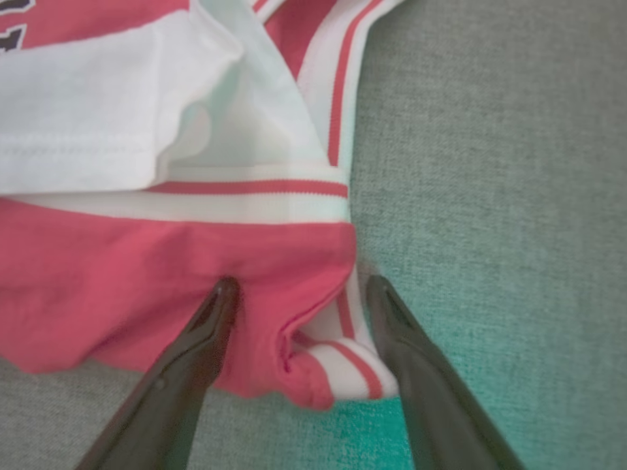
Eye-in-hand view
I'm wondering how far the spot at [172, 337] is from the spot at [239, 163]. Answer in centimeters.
approximately 5.6 cm

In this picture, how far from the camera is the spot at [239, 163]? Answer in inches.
approximately 3.8 in

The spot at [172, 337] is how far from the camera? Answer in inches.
approximately 3.6 in

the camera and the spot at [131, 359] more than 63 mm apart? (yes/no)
yes

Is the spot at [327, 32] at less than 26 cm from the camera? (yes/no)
yes

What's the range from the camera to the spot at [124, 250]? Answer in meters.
approximately 0.090 m

